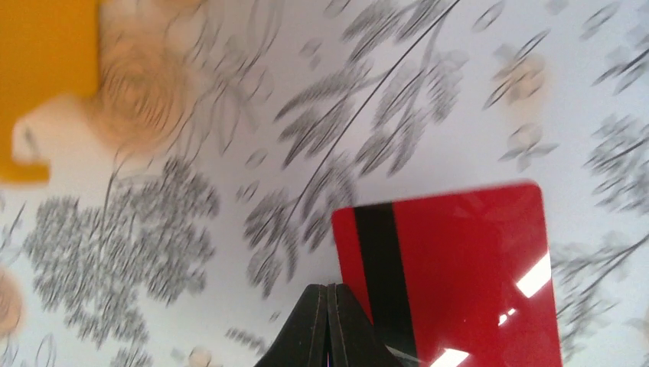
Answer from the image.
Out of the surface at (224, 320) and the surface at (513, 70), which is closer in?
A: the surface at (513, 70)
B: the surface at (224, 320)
A

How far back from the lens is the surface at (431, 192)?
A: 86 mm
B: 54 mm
A

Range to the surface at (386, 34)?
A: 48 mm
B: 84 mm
B

